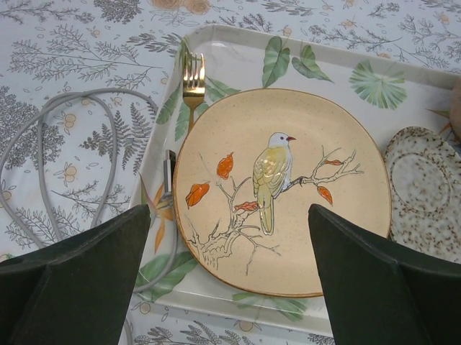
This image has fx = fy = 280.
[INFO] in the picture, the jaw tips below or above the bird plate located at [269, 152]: below
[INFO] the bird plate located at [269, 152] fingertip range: 14.7 centimeters
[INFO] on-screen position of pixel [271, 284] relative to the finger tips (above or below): below
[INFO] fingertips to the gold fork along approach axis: 20.4 centimeters
